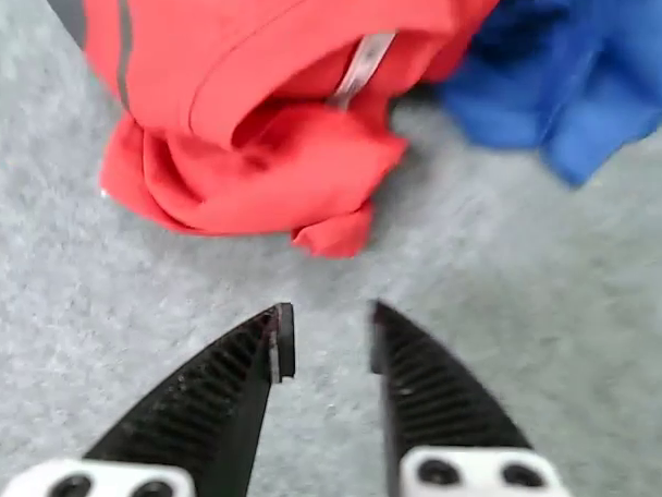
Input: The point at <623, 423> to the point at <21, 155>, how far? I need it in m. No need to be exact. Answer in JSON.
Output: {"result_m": 0.29}
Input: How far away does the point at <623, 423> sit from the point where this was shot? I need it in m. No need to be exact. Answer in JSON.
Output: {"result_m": 0.22}
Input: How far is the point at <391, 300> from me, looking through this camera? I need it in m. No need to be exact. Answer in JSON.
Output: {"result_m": 0.22}
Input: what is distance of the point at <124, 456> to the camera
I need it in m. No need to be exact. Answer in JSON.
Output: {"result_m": 0.08}
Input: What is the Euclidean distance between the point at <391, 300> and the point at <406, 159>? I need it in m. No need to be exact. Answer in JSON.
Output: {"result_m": 0.06}
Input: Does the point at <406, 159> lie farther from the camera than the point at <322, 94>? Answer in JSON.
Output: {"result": true}
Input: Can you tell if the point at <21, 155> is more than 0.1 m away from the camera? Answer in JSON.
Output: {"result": true}
